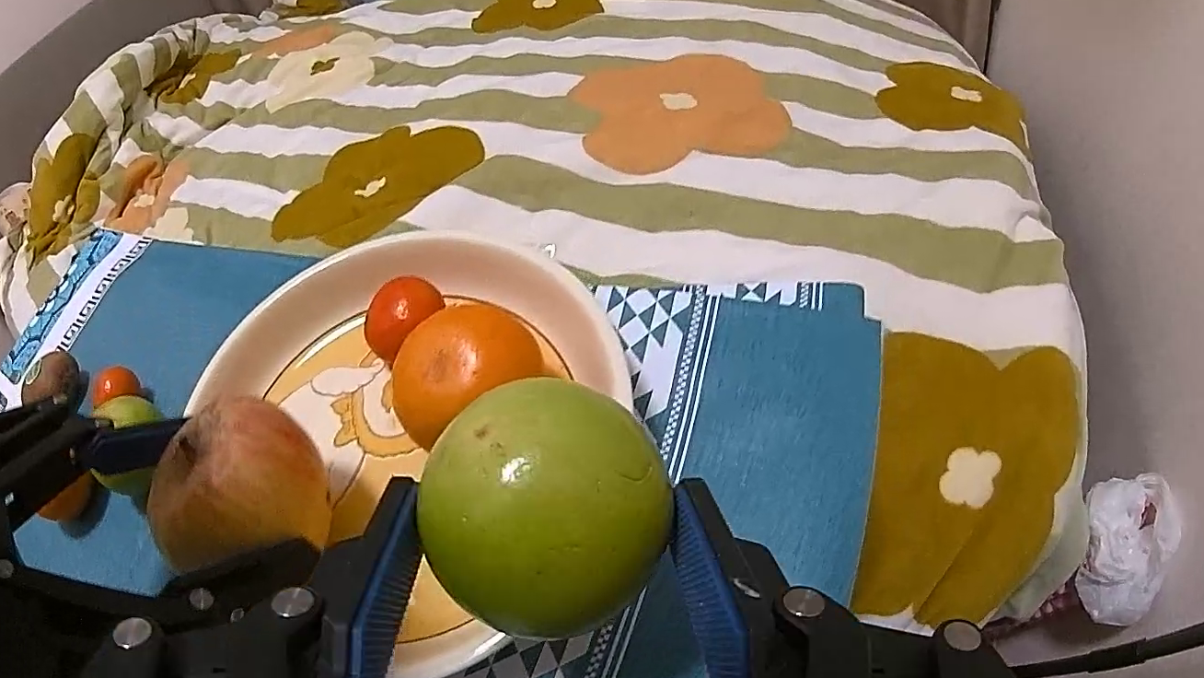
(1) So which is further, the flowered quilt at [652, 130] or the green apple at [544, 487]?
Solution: The flowered quilt, I'd say.
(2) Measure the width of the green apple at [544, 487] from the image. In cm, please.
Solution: Roughly 4.8 cm.
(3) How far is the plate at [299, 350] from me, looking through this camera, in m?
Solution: Roughly 0.266 m.
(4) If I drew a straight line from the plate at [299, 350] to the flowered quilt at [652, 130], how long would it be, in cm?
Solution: It comes to 51.9 cm.
